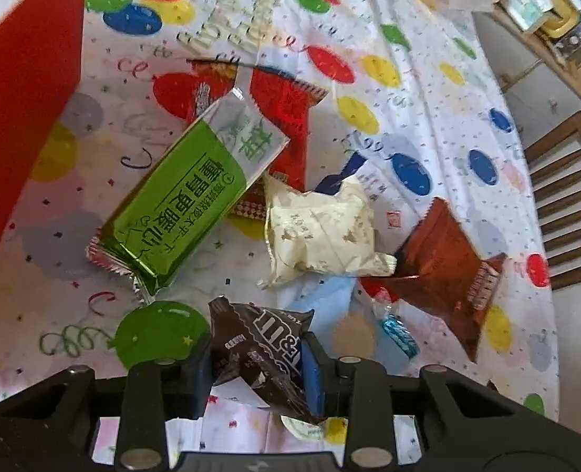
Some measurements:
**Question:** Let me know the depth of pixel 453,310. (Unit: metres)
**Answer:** Roughly 0.236 metres

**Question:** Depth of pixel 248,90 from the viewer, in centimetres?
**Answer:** Roughly 22.4 centimetres

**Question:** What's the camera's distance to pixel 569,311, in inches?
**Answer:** Roughly 31.5 inches

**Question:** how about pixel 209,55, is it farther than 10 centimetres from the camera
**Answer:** Yes

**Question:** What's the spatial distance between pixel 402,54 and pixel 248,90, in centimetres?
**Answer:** Roughly 24.3 centimetres

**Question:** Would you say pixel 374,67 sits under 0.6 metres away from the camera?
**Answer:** Yes

